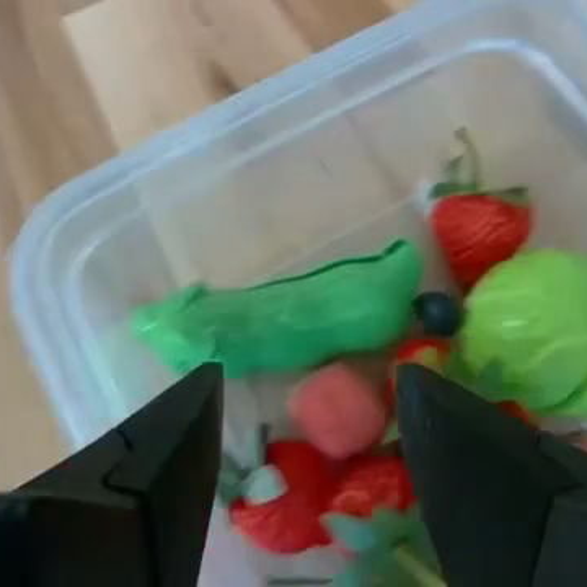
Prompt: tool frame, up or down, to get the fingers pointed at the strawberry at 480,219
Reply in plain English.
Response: To aim directly at the strawberry at 480,219, the end effector must shift, in its own frame, up.

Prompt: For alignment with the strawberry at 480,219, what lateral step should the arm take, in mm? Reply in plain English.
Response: The off-center distance of the strawberry at 480,219 from the gripper centerline is 54 millimetres to the right.

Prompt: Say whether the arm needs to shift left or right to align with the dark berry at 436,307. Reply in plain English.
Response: To center on the dark berry at 436,307, the arm must translate right.

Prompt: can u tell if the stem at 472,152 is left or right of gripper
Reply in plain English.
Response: Measured against the claw, the stem at 472,152 lies right.

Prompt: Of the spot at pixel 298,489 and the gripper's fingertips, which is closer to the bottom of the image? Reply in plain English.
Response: The spot at pixel 298,489 is nearer the bottom of the image than the gripper's fingertips.

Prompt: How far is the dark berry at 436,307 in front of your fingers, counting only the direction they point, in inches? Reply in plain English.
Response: The axial distance from the jaws to the dark berry at 436,307 is 2.0 inches.

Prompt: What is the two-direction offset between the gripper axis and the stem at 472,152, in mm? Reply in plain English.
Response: To line the gripper up with the stem at 472,152 in its own frame, it should move 68 millimetres to the right and 39 millimetres up.

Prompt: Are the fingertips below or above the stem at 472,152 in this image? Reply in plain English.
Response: In the image, the fingertips are below the stem at 472,152.

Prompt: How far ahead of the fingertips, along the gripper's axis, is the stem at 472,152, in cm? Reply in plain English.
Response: Counting only the direction the gripper points, the stem at 472,152 is ahead of the jaw tips by 11.8 centimetres.

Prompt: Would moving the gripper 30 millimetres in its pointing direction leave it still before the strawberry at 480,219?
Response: Yes.

